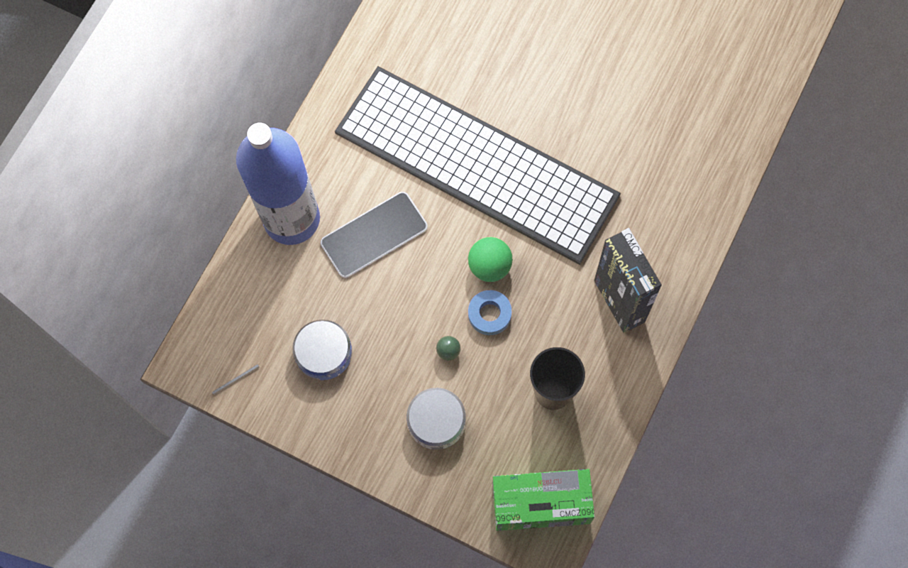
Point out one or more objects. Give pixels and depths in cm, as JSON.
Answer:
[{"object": "keyboard", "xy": [478, 164], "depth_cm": 199.8}, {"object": "cup", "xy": [556, 377], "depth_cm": 190.7}]

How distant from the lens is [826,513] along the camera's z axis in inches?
99.02

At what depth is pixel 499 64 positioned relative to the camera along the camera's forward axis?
206.8cm

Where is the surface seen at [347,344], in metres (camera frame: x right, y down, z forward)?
(-0.154, 0.088, 1.896)

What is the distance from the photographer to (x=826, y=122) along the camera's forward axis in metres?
2.77

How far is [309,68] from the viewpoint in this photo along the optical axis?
2.38m

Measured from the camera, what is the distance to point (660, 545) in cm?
250.2

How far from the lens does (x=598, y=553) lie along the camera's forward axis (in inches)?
98.41

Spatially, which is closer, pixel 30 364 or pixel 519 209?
pixel 519 209

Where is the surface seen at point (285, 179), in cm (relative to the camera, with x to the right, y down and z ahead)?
(-22.8, -14.1, 175.9)

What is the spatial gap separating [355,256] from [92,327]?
0.42 m

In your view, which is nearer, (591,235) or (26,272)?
(26,272)

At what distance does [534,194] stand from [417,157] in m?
0.19

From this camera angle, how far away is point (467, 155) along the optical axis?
200.6 centimetres

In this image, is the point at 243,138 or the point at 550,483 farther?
the point at 243,138

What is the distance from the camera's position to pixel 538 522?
179.2 centimetres

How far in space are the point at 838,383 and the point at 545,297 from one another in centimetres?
91.7

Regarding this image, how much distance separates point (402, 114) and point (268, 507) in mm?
910
